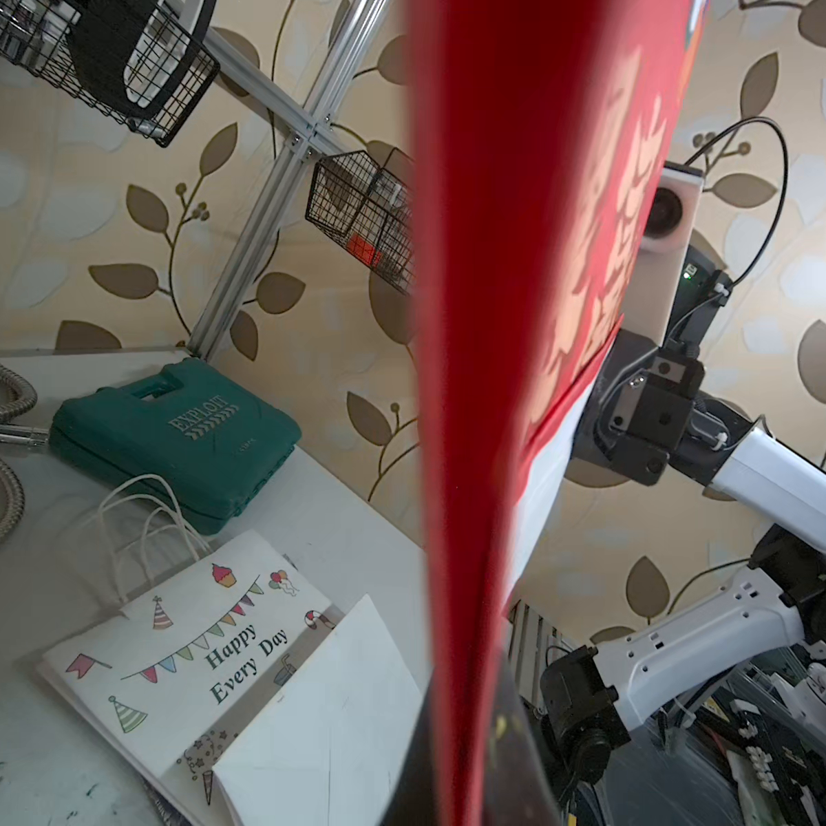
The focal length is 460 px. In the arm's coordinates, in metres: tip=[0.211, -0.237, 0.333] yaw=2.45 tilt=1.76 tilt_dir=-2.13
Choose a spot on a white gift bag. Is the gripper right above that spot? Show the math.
White gift bag: pixel (193, 664)
Spot straight below the gripper: below the image
Error right in the image ≈ -0.082 m
Error up in the image ≈ 0.232 m
Image right, in the arm's axes = (cos(yaw), sin(yaw)) = (cos(2.45), sin(2.45)) = (-0.770, 0.638)
Image up, in the arm's axes = (-sin(yaw), cos(yaw)) = (-0.638, -0.770)
Move = error right × image right + error up × image up = -0.082 × (-0.770, 0.638) + 0.232 × (-0.638, -0.770) = (-0.085, -0.231) m
Goal = tip + move = (0.211, -0.237) + (-0.085, -0.231) = (0.126, -0.468) m
Distance to move = √((-0.085)² + (-0.231)²) = 0.246 m
Lined up (within 0.02 m)? 0.246 ≥ 0.02, so no
